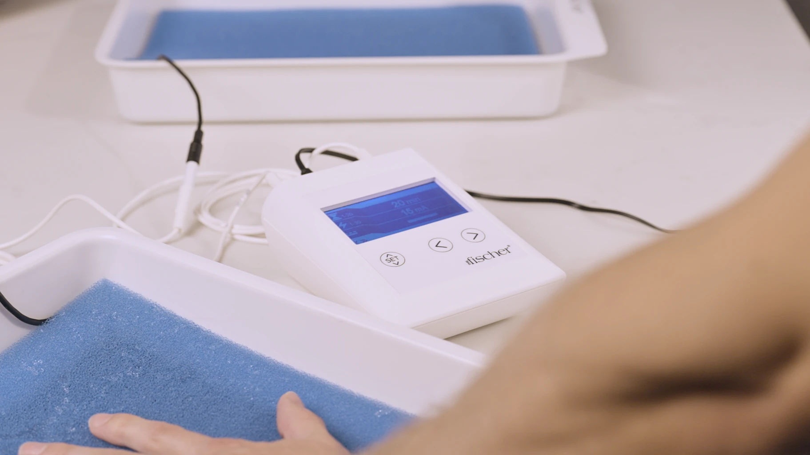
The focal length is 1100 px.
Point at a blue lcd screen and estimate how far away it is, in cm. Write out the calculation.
Location: (395, 212)
Opposite edges: (335, 223), (457, 201)
Apparent size = √((457 − 335)² + (223 − 201)²) = 124 px
True size ≈ 7.2 cm
Distance from the camera = focal length × true size ÷ apparent size = 1100 × 7.2 ÷ 124 = 63.9 cm
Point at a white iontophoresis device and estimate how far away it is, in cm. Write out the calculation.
Location: (403, 247)
Opposite edges: (265, 203), (552, 291)
Apparent size = √((552 − 265)² + (291 − 203)²) = 300 px
True size ≈ 16.8 cm
Distance from the camera = focal length × true size ÷ apparent size = 1100 × 16.8 ÷ 300 = 61.6 cm
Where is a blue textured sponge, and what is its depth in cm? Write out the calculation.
Location: (341, 34)
Opposite edges: (150, 37), (532, 31)
Apparent size = √((532 − 150)² + (37 − 31)²) = 382 px
True size ≈ 29.4 cm
Distance from the camera = focal length × true size ÷ apparent size = 1100 × 29.4 ÷ 382 = 84.7 cm
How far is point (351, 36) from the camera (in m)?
0.844
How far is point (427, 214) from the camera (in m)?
0.643
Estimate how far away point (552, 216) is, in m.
0.704
